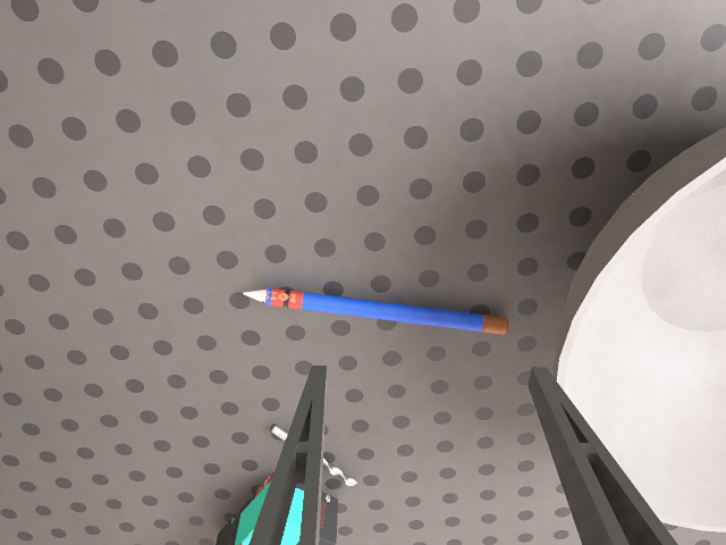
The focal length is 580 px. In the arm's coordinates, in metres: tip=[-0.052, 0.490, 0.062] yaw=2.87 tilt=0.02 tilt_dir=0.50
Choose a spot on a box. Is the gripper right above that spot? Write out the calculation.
Box: pixel (251, 509)
Where the gripper would land: (404, 204)
Gap right in the image ≈ -0.077 m
Gap up in the image ≈ -0.185 m
Image right, in the arm's axes = (cos(yaw), sin(yaw)) = (cos(2.87), sin(2.87)) = (-0.963, 0.268)
Image up, in the arm's axes = (-sin(yaw), cos(yaw)) = (-0.268, -0.963)
Move = gap right × image right + gap up × image up = -0.077 × (-0.963, 0.268) + (-0.185) × (-0.268, -0.963) = (0.124, 0.158) m
Target = tip + move = (-0.052, 0.490) + (0.124, 0.158) = (0.072, 0.648) m
Length of the move = √(0.124² + 0.158²) = 0.201 m
Lined up (within 0.02 m)? 0.201 ≥ 0.02, so no
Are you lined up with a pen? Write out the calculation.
Pen: pixel (380, 310)
Where the gripper would land: (404, 204)
Gap right in the image ≈ -0.009 m
Gap up in the image ≈ -0.049 m
Image right, in the arm's axes = (cos(yaw), sin(yaw)) = (cos(2.87), sin(2.87)) = (-0.963, 0.268)
Image up, in the arm's axes = (-sin(yaw), cos(yaw)) = (-0.268, -0.963)
Move = gap right × image right + gap up × image up = -0.009 × (-0.963, 0.268) + (-0.049) × (-0.268, -0.963) = (0.022, 0.045) m
Target = tip + move = (-0.052, 0.490) + (0.022, 0.045) = (-0.030, 0.535) m
Length of the move = √(0.022² + 0.045²) = 0.050 m
Lined up (within 0.02 m)? 0.050 ≥ 0.02, so no
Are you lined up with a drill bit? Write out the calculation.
Drill bit: pixel (330, 467)
Where the gripper would land: (404, 204)
Gap right in the image ≈ -0.033 m
Gap up in the image ≈ -0.159 m
Image right, in the arm's axes = (cos(yaw), sin(yaw)) = (cos(2.87), sin(2.87)) = (-0.963, 0.268)
Image up, in the arm's axes = (-sin(yaw), cos(yaw)) = (-0.268, -0.963)
Move = gap right × image right + gap up × image up = -0.033 × (-0.963, 0.268) + (-0.159) × (-0.268, -0.963) = (0.074, 0.144) m
Target = tip + move = (-0.052, 0.490) + (0.074, 0.144) = (0.022, 0.634) m
Length of the move = √(0.074² + 0.144²) = 0.162 m
Lined up (within 0.02 m)? 0.162 ≥ 0.02, so no
